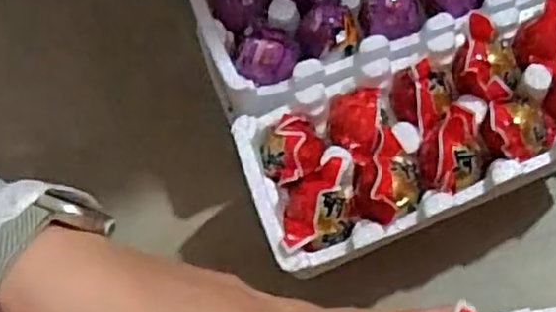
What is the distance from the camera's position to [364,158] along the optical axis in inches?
19.32

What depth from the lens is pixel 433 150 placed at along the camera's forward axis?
1.544 feet

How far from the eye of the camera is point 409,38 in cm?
51.4

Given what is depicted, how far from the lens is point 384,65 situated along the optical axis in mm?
499

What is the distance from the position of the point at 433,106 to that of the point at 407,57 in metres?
0.046

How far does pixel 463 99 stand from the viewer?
1.619 ft

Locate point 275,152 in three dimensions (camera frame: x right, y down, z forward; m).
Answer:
(0.000, -0.003, 0.496)

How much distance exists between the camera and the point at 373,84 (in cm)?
50.4

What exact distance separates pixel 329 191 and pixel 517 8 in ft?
0.701

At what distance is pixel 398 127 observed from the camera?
49.6cm

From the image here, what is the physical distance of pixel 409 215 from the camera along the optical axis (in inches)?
18.70

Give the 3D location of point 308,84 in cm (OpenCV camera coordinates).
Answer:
(2.4, -5.4, 50.1)

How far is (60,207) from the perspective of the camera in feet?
0.953

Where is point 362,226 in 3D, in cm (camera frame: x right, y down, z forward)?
(6.0, 5.0, 46.5)

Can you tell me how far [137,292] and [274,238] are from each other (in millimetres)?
192
